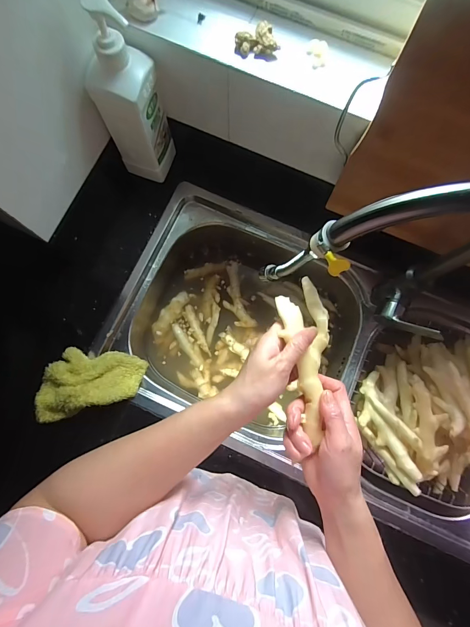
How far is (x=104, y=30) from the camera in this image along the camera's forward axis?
390 mm

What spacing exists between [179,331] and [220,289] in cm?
12.9

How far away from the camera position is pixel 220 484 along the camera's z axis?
0.424 meters

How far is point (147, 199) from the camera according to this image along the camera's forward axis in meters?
0.662

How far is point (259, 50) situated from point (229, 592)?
0.567m

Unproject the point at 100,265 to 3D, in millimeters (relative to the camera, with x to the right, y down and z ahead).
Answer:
(-260, -93, 638)

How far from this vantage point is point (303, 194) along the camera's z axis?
68.0 centimetres

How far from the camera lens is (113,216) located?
629 mm

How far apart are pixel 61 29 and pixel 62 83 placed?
0.183 feet

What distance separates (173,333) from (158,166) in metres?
0.324

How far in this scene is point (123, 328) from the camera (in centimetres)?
60.3

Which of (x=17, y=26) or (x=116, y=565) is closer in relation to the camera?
(x=116, y=565)

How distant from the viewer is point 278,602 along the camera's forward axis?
25.3 cm

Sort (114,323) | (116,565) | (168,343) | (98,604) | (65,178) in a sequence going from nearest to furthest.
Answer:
(98,604), (116,565), (65,178), (114,323), (168,343)

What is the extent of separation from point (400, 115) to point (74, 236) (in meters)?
0.525

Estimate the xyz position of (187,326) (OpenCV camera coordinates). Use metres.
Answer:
(-0.101, 0.027, 0.701)

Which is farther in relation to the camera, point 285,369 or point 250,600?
point 285,369

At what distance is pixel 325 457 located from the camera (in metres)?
0.336

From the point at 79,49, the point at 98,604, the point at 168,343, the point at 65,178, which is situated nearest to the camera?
the point at 98,604

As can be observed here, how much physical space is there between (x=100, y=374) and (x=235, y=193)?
45.7 centimetres

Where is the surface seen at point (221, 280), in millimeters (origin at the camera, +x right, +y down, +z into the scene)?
(-30, -73, 725)

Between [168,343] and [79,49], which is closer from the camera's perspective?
[79,49]

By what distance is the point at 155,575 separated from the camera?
0.745ft
